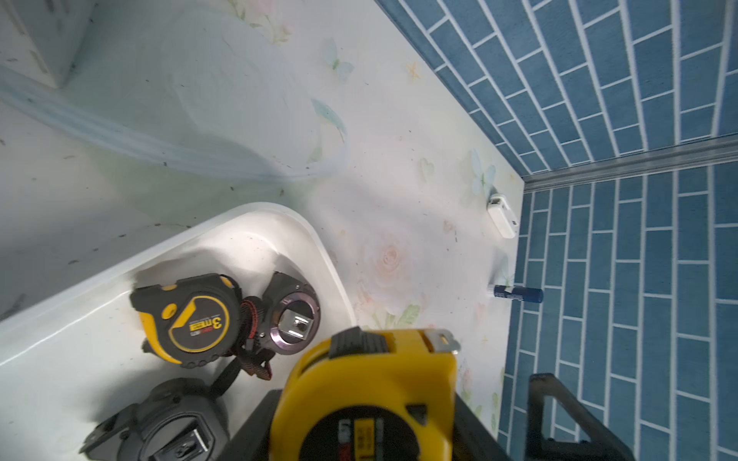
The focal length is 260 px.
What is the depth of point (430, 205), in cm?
42.7
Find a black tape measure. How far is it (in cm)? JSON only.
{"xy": [190, 311], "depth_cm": 18.9}
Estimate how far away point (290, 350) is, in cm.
24.2
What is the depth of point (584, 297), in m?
0.561
